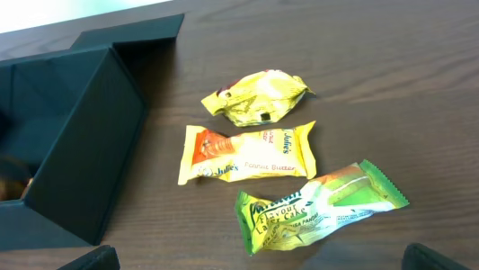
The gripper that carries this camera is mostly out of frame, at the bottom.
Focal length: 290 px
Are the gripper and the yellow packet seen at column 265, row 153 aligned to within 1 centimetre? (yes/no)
No
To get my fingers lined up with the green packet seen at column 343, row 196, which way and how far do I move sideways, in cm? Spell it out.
Right by six centimetres
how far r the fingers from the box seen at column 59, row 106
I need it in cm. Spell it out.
Thirty-seven centimetres
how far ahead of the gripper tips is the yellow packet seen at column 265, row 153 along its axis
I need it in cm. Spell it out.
Sixteen centimetres
